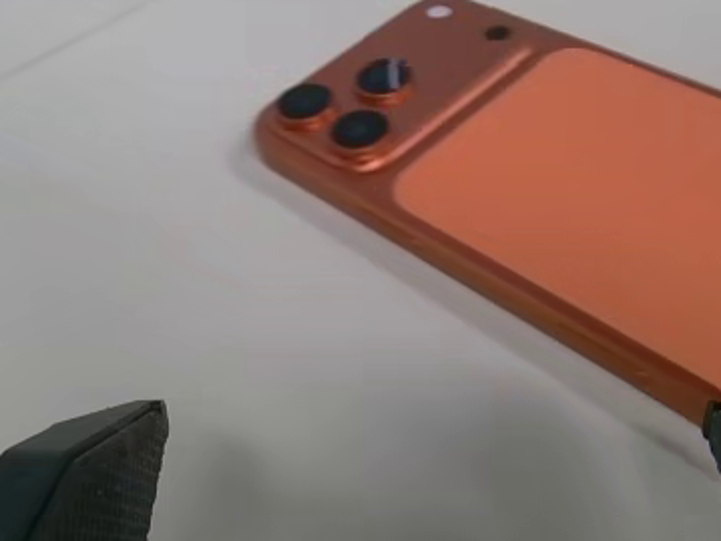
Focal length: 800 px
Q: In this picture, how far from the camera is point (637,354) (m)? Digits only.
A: 0.137
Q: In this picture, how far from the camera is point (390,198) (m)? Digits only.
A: 0.174
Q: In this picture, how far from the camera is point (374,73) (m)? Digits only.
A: 0.199
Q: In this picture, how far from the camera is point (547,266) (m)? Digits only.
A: 0.154
